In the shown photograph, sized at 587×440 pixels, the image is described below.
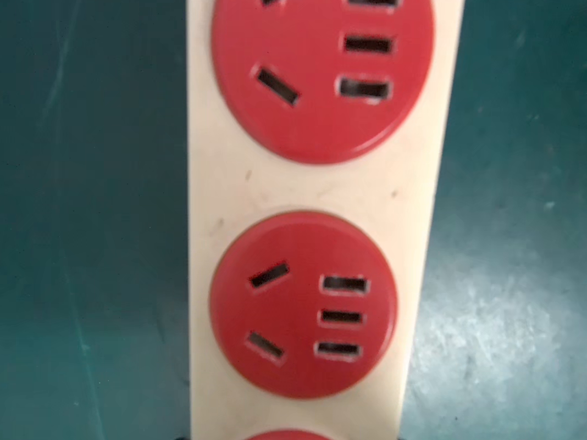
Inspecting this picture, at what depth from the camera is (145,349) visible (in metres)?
0.117

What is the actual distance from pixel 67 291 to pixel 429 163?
0.108 m

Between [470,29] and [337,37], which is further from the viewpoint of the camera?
[470,29]

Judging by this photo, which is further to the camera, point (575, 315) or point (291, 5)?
point (575, 315)

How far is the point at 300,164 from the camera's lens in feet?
0.218

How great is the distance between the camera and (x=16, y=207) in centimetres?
10.5

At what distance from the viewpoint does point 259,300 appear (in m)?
0.069

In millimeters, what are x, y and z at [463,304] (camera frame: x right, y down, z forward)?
(54, 25, 116)

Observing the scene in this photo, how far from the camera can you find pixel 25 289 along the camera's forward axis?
0.111 metres

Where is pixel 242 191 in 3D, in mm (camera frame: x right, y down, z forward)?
(-9, -5, 68)

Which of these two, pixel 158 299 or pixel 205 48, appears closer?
pixel 205 48

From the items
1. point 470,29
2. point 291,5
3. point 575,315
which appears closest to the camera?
point 291,5

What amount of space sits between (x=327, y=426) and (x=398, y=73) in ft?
0.215

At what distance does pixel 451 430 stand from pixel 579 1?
4.97 inches

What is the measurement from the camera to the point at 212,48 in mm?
63

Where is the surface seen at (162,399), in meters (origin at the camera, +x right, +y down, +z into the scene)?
(-0.045, 0.057, 0.122)

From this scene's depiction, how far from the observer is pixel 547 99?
10.3cm

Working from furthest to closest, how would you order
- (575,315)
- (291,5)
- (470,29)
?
(575,315) > (470,29) > (291,5)

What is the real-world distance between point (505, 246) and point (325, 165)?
2.99 inches

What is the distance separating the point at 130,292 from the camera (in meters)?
0.112

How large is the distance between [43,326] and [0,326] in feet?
0.044

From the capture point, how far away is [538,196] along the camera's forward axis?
0.357ft

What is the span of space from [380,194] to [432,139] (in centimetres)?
1.3
